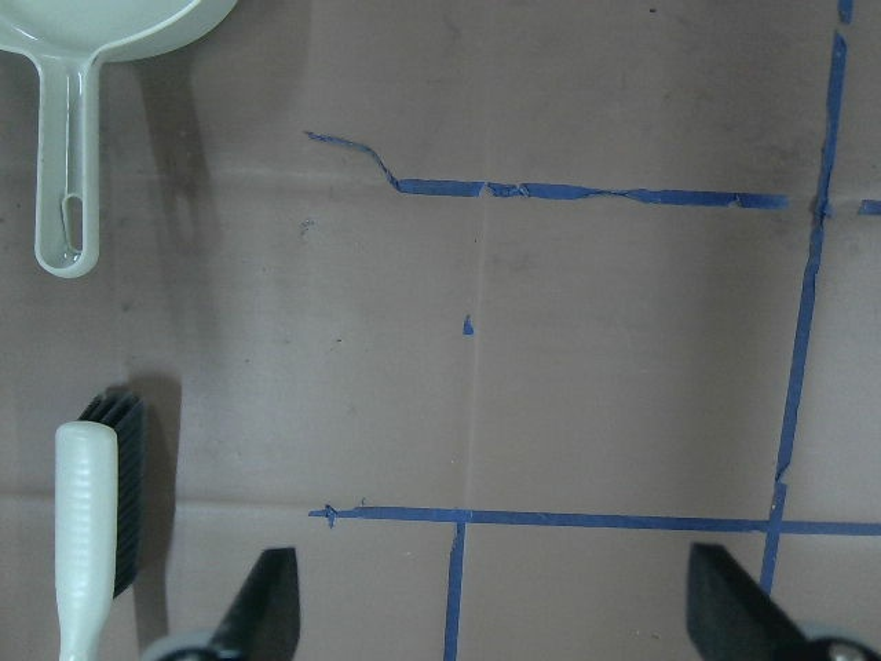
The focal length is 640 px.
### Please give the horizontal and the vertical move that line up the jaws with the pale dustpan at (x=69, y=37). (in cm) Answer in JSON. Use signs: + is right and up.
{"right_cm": -25.7, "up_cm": 21.9}

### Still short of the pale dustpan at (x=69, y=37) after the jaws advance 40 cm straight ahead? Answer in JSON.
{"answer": false}

